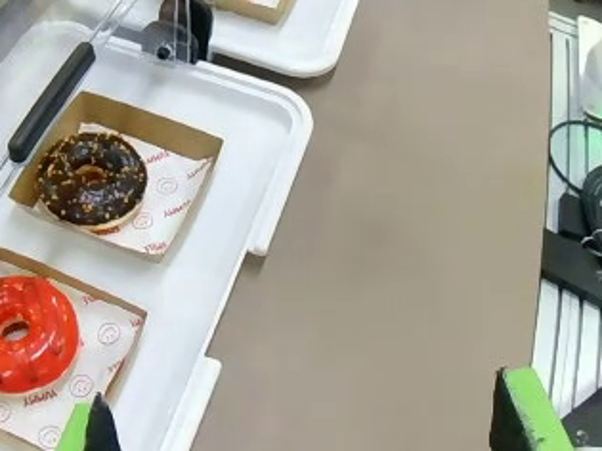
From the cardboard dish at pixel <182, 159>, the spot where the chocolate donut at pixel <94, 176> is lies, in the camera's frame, 7.0 cm left, 1.6 cm down and 4.2 cm back.
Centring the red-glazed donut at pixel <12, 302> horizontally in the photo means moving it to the right.
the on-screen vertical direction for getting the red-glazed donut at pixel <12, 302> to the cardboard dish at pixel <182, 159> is up
